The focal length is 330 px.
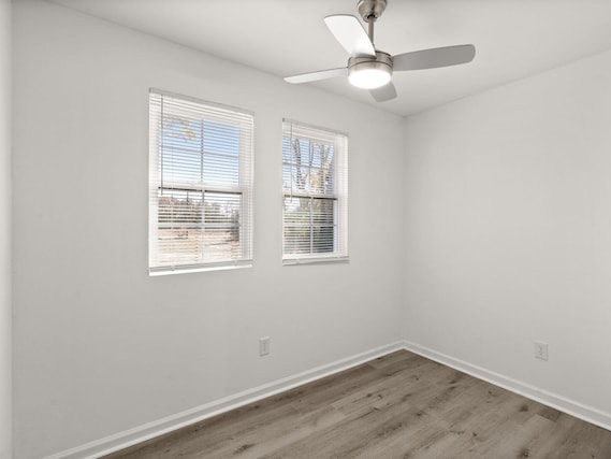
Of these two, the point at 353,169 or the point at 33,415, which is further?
the point at 353,169

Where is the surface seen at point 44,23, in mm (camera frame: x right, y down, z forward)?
(-1407, -1115, 1843)

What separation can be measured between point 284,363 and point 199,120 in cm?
200

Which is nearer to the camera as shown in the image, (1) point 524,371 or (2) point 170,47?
(2) point 170,47

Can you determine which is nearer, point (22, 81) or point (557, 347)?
point (22, 81)

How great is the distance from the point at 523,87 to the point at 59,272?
3.52 meters

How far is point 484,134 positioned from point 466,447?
96.4 inches

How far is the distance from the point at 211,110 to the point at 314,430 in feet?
7.65

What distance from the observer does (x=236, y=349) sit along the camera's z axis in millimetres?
2514

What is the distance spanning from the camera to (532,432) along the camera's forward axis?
215 centimetres

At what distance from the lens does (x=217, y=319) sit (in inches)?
95.6

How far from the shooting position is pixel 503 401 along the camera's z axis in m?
2.52

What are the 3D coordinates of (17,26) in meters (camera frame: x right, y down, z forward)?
(-1.49, -1.05, 1.77)

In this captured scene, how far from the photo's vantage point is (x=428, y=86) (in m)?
2.85

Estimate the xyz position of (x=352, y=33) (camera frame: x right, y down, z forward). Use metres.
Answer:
(0.22, -0.89, 1.50)

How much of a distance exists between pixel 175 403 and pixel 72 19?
241cm

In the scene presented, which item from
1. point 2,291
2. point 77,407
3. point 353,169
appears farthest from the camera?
point 353,169

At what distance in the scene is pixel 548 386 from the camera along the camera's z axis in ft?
8.23

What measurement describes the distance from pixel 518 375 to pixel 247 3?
3334 mm

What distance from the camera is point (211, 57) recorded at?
240 centimetres

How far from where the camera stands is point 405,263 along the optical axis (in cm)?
366

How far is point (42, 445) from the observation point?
6.06 ft

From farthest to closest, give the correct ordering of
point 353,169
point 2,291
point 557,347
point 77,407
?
point 353,169 > point 557,347 > point 77,407 > point 2,291
